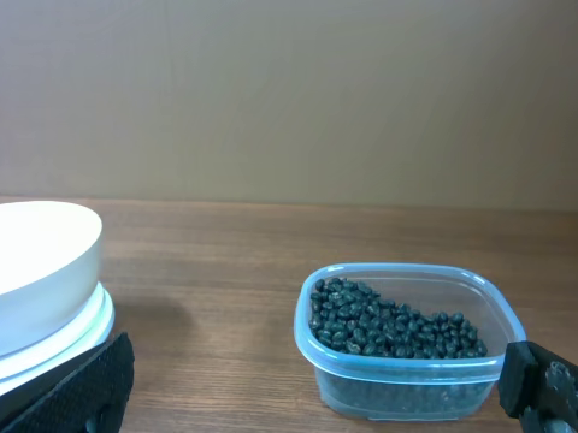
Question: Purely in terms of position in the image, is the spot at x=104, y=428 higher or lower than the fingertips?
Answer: lower

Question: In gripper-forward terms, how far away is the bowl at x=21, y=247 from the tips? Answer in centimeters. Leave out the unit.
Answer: 24.5

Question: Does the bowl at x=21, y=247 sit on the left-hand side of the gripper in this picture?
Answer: yes

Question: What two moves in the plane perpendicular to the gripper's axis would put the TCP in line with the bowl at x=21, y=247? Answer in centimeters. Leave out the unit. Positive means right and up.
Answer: [-28.7, -10.7]

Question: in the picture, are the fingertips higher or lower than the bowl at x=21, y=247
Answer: lower

